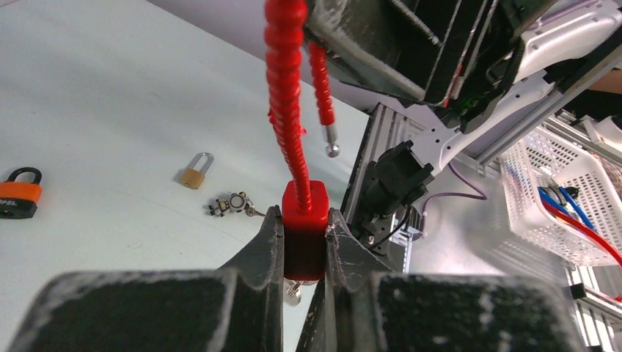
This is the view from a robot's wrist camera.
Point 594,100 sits 108.5 cm from the camera.
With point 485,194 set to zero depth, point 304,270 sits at -63.7 cm.
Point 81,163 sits 44.7 cm from the camera.
